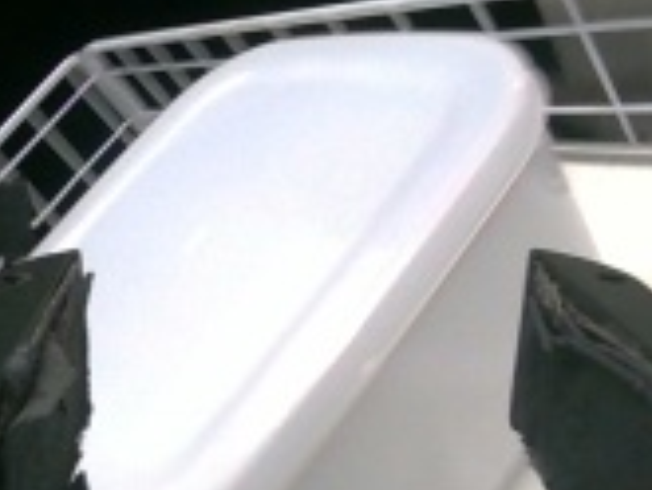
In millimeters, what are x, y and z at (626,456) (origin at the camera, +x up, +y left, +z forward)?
(-20, -28, 83)

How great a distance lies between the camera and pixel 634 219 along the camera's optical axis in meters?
0.436

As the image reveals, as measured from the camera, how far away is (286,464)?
0.260 m

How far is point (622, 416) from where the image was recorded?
0.084 metres

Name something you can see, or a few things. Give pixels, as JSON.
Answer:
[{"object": "tub", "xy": [286, 310]}]

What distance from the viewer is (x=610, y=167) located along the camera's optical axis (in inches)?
18.24

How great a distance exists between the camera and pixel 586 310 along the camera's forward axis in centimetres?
9.1

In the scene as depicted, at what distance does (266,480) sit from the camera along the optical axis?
0.258 metres

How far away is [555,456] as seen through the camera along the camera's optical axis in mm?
97

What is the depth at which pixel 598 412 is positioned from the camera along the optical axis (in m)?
0.088

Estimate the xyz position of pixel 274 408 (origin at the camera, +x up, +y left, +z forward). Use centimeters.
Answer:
(-5.0, 1.6, 26.0)
